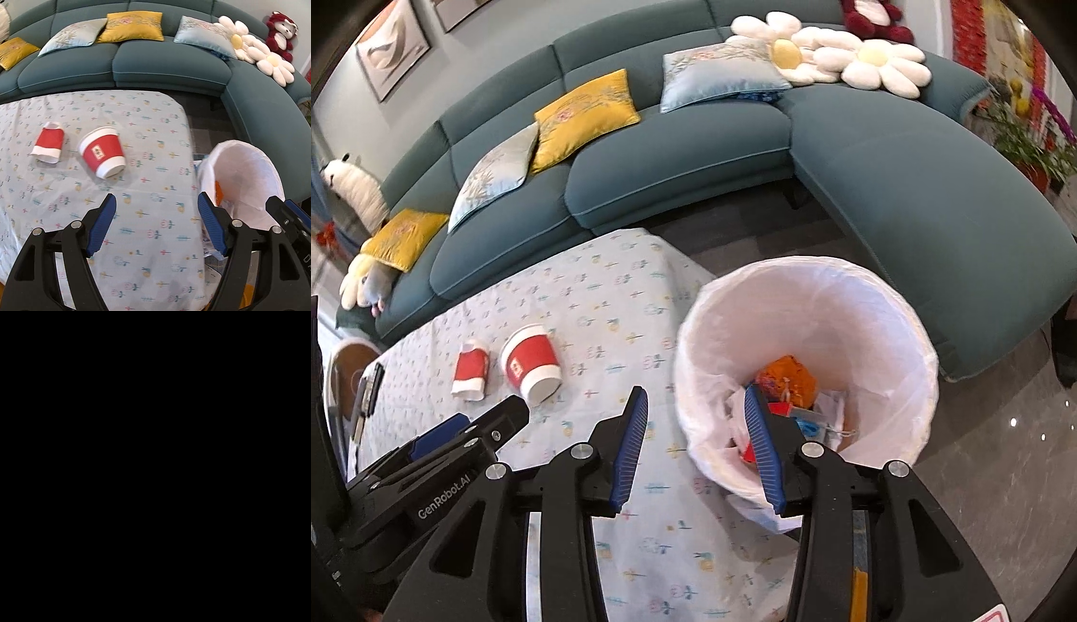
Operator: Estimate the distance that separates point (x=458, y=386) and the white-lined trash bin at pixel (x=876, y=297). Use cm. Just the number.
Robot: 54.6
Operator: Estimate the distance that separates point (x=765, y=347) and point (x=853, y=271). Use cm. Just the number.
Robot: 17.0
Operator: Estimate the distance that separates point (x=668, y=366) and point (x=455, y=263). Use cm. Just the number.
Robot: 100.1
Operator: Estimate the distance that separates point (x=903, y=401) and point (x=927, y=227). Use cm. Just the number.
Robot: 33.4
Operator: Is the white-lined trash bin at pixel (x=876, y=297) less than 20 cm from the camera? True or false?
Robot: false
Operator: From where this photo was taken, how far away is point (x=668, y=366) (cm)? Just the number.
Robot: 29.8
